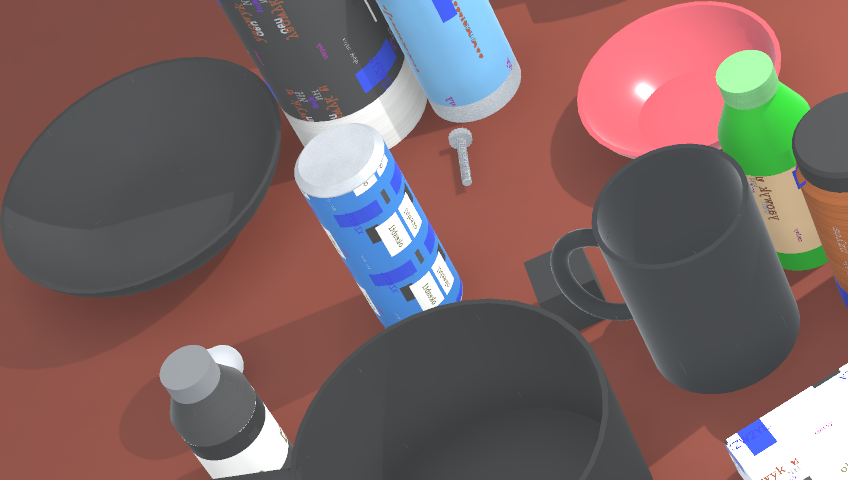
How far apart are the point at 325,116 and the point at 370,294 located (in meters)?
0.154

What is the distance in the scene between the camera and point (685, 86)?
139.5 centimetres

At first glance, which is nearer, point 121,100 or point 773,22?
point 773,22

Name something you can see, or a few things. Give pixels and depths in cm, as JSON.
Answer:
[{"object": "bottle", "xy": [222, 416], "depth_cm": 125.9}]

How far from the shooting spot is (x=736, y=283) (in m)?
1.187

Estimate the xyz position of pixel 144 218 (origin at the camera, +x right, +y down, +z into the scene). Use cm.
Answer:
(-17.9, -1.4, 149.4)

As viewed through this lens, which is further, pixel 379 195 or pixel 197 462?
pixel 197 462

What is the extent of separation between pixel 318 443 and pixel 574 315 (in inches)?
6.80

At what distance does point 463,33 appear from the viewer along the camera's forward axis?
1399 millimetres

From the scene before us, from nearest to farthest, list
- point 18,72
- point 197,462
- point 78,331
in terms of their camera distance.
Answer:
point 197,462 → point 78,331 → point 18,72

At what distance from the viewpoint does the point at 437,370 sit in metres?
1.255

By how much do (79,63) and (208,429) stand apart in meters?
0.451

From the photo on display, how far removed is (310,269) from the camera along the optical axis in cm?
141.6

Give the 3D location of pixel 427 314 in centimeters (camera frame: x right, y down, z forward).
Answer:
(0.2, 3.9, 122.5)

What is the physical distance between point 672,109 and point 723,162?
0.184m

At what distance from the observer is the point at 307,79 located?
1409 millimetres

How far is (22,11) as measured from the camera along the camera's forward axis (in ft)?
5.556

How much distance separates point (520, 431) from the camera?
1.271m
